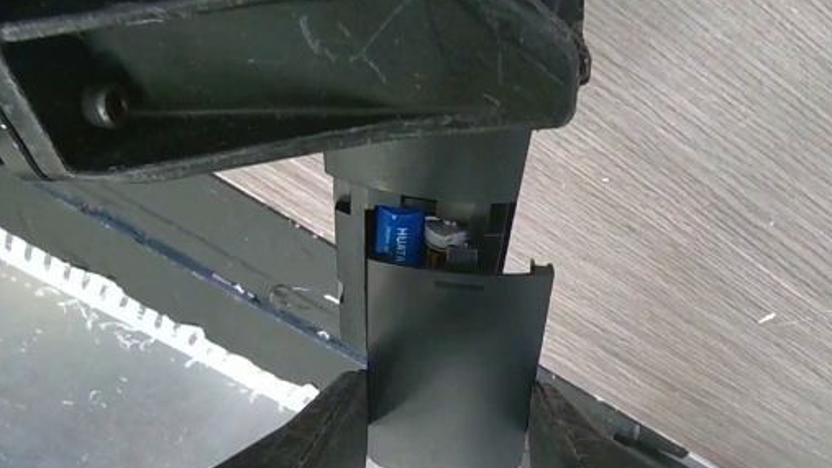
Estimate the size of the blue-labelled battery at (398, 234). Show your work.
Physical size: about 1.2 cm
Opposite edges: (394, 264), (402, 207)
Apparent size = sqrt((402 - 394)^2 + (264 - 207)^2) = 58 px
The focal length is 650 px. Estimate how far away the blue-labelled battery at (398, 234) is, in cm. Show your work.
Depth = focal length * physical size / apparent size = 650 * 1.2 / 58 = 13.4 cm
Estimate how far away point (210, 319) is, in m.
0.365
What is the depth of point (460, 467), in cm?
14.8
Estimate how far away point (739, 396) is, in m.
0.348
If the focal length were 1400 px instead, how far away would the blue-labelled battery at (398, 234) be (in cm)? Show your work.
Depth = focal length * physical size / apparent size = 1400 * 1.2 / 58 = 29.0 cm
